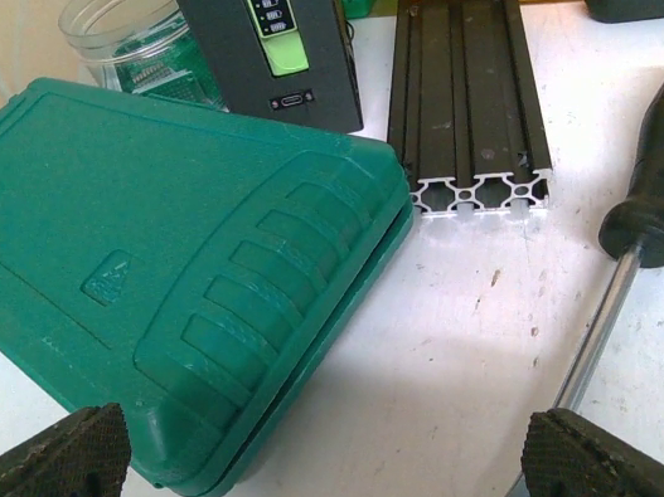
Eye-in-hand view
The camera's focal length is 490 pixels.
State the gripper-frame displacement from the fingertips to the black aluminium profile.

2.2 in to the right / 1.9 in up / 5.6 in forward.

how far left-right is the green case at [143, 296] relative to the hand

2.2 in to the left.

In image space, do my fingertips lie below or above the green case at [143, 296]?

Below.

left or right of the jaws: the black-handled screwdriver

Right.

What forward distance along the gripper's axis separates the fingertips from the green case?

2.1 in.

